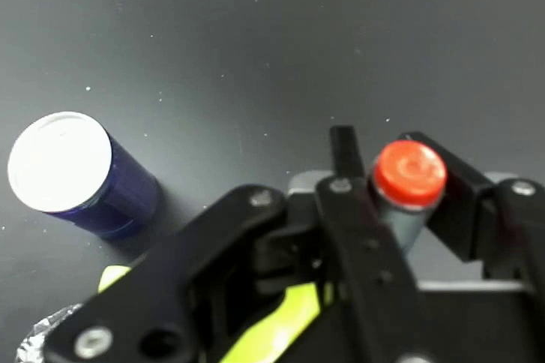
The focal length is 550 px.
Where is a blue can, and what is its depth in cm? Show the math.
Pixel: (80, 179)
Endpoints: (67, 220), (104, 129)
Apparent size = √((104 - 67)² + (220 - 129)²) = 98 px
Real size ≈ 4.8 cm
Depth = focal length · real size / apparent size = 550 · 4.8 / 98 = 26.9 cm
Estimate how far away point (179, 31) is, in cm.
41.8
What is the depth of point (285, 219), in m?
0.119
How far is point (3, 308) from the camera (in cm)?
34.6
